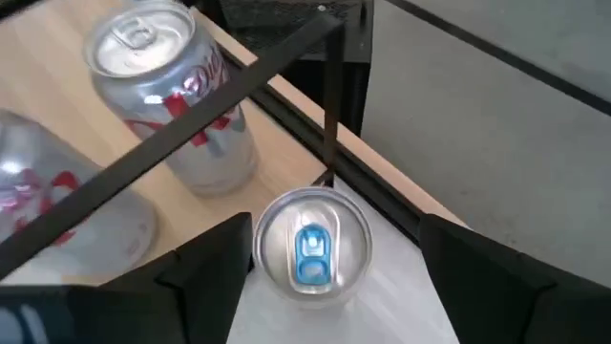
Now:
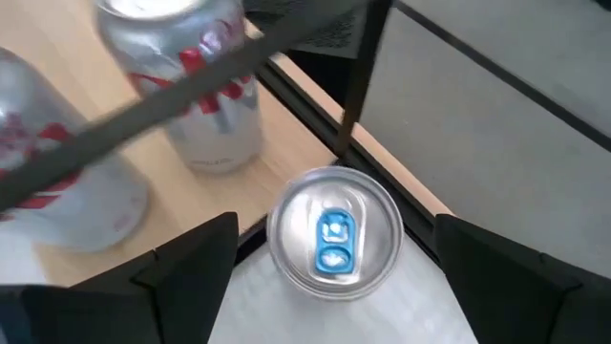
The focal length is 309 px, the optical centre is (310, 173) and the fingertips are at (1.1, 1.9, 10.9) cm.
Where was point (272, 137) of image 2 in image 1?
[264, 153]
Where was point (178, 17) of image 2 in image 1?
[161, 69]
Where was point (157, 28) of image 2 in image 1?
[144, 80]
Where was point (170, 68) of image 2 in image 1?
[159, 112]
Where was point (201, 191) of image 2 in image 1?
[204, 211]
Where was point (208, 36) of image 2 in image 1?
[188, 82]
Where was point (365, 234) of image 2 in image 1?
[340, 244]
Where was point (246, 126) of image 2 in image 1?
[237, 148]
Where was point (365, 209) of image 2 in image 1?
[339, 222]
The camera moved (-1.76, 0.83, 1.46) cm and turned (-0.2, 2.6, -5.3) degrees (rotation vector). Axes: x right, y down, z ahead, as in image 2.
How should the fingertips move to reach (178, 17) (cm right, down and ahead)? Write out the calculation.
In image 1: (161, 69)
Lens distortion: small
With the camera's turn undone = (161, 69) rotated by (0.2, -2.6, 5.3) degrees = (154, 51)
Parallax in y = 51 - 17 = 34 px
Pixels from centre = 51 - 173 = -122 px
Depth = (focal length * move down - pixels from centre * move ahead) / parallax = (309 * 0.83 - (-122) * 1.46) / 34 = (256.47 - (-178.12)) / 34 = 434.59 / 34 = 12.8 cm
Right of the camera = (x - centre x) * depth / focal length = (178 - 310) * 12.8 / 309 = -5.5 cm
Down from the camera = (y - centre y) * depth / focal length = (17 - 173) * 12.8 / 309 = -6.5 cm
From the fingertips = (right, down, depth) - fingertips = (-5.5, -6.5, 12.8) - (1.1, 1.9, 10.9) = (-6.6, -8.4, 1.9) cm
Between the fingers? no
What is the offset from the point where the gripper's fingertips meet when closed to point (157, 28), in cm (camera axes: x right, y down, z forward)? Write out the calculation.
In image 1: (144, 80)
Lens distortion: small
With the camera's turn undone = (144, 80) rotated by (0.2, -2.6, 5.3) degrees = (135, 60)
Parallax in y = 60 - 28 = 32 px
Pixels from centre = 60 - 173 = -113 px
Depth = (focal length * move down - pixels from centre * move ahead) / parallax = (309 * 0.83 - (-113) * 1.46) / 32 = (256.47 - (-164.98)) / 32 = 421.45 / 32 = 13.2 cm
Right of the camera = (x - centre x) * depth / focal length = (157 - 310) * 13.2 / 309 = -6.5 cm
Down from the camera = (y - centre y) * depth / focal length = (28 - 173) * 13.2 / 309 = -6.2 cm
From the fingertips = (right, down, depth) - fingertips = (-6.5, -6.2, 13.2) - (1.1, 1.9, 10.9) = (-7.6, -8.1, 2.3) cm
Between the fingers? no
